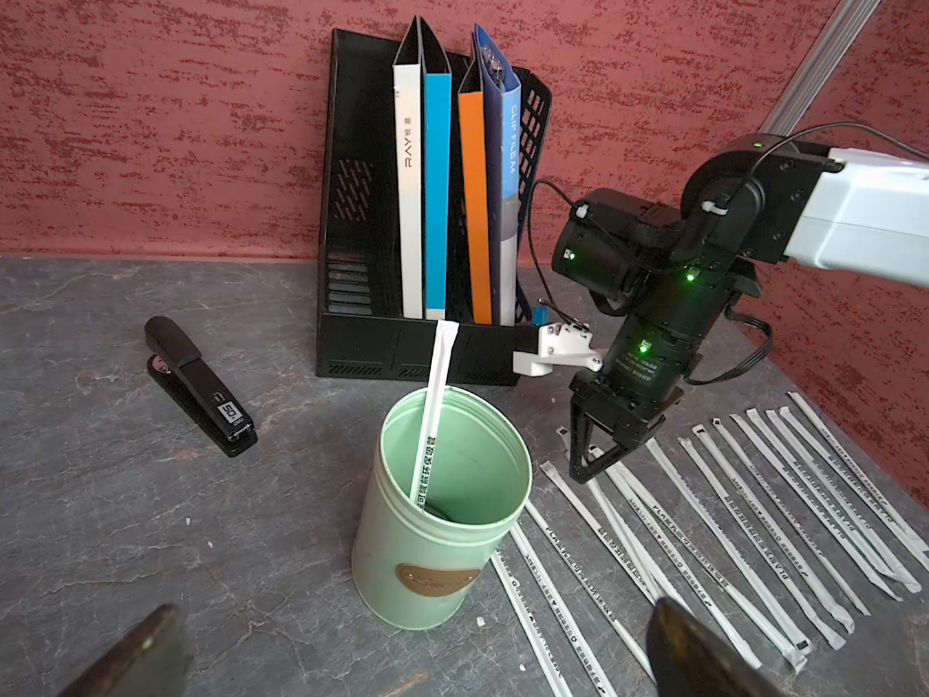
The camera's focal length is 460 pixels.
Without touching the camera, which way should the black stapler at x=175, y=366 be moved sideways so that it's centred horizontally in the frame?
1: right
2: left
1
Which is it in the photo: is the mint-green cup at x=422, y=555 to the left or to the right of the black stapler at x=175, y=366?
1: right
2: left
1
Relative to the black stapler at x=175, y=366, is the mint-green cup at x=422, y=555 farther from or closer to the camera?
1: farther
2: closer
2
